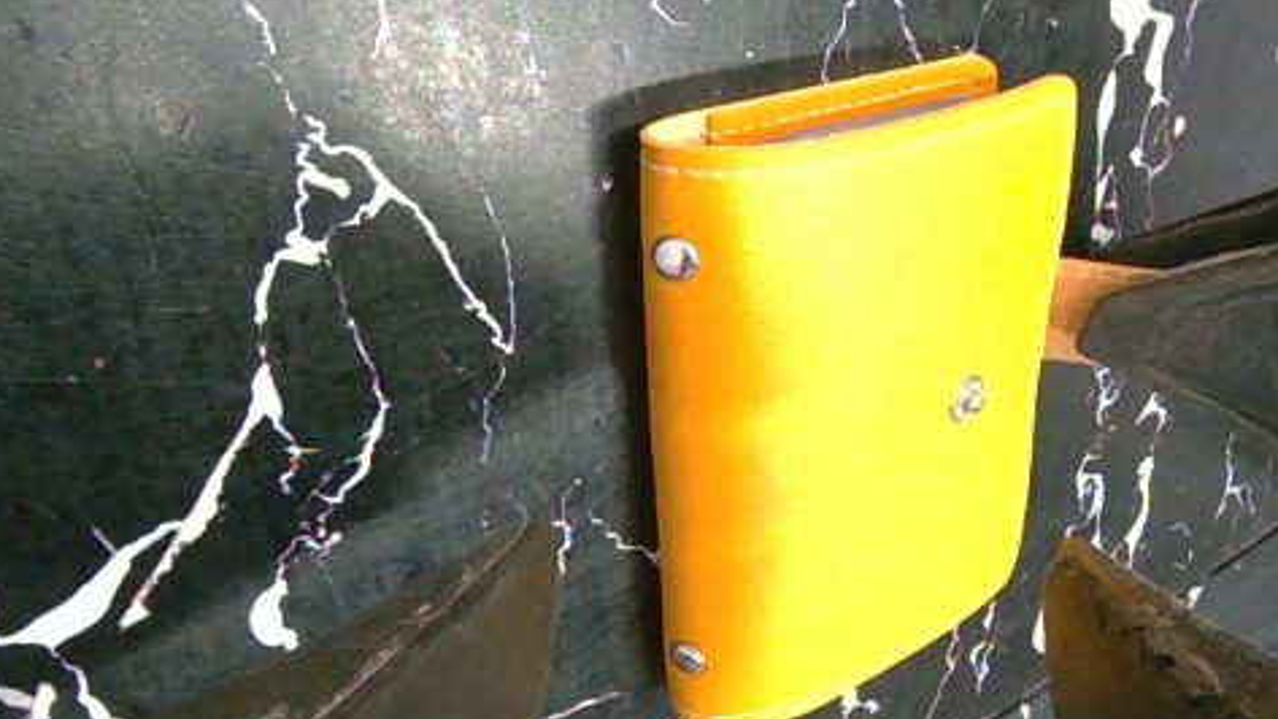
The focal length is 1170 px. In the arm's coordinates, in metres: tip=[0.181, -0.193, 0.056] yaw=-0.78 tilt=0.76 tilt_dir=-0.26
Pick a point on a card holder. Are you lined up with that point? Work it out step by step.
Card holder: pixel (849, 201)
Going straight down, the gripper lands at: (611, 407)
Error right in the image ~ 0.028 m
Error up in the image ~ 0.032 m
Image right, in the arm's axes = (cos(yaw), sin(yaw)) = (cos(-0.78), sin(-0.78)) = (0.711, -0.703)
Image up, in the arm's axes = (-sin(yaw), cos(yaw)) = (0.703, 0.711)
Move = error right * image right + error up * image up = 0.028 * (0.711, -0.703) + 0.032 * (0.703, 0.711) = (0.042, 0.003) m
New position = tip + move = (0.181, -0.193) + (0.042, 0.003) = (0.223, -0.190) m
Length of the move = sqrt(0.042**2 + 0.003**2) = 0.042 m
Lined up (within 0.02 m)? 0.042 >= 0.02, so no
